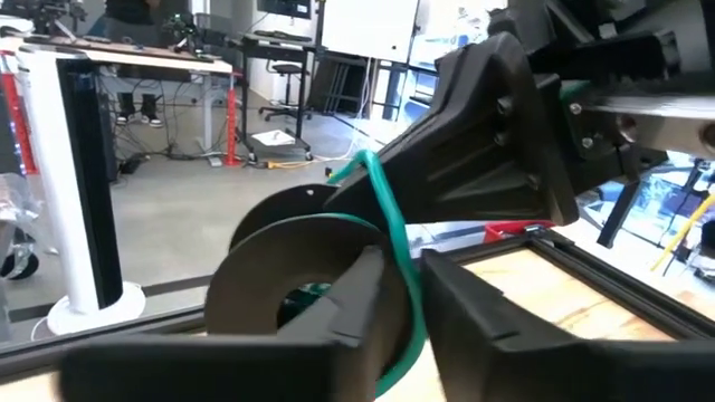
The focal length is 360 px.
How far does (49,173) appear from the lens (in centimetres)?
107.4

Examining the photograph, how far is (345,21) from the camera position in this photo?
4.135m

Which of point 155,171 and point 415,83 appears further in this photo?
point 415,83

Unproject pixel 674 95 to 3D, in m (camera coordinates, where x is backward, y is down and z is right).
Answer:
(-0.079, -0.024, 0.069)

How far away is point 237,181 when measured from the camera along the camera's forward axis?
9.134 ft

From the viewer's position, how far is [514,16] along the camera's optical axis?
0.122m

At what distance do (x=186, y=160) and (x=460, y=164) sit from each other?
325.3 centimetres

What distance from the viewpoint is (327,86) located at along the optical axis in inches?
180.84

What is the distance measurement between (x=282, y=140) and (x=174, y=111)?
971 mm

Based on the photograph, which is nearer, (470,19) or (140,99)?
(140,99)

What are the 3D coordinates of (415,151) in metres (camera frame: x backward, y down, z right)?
(-0.116, -0.017, 0.017)

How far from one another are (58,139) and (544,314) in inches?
51.14

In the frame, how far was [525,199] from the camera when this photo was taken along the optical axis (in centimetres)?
11.6

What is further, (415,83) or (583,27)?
(415,83)

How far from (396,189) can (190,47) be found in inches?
133.97

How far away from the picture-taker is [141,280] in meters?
1.586

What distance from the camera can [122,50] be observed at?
8.227ft

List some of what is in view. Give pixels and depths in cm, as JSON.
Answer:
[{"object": "dark spool", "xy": [293, 274], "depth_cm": 10.2}]
